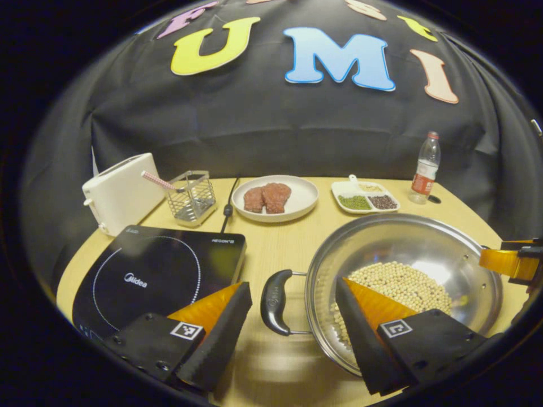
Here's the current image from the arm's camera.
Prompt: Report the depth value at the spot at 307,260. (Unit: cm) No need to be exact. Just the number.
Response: 29

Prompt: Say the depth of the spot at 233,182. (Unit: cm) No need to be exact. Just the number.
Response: 60

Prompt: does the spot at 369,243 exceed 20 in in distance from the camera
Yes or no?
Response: No

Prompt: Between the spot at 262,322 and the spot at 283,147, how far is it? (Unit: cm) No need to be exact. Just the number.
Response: 53

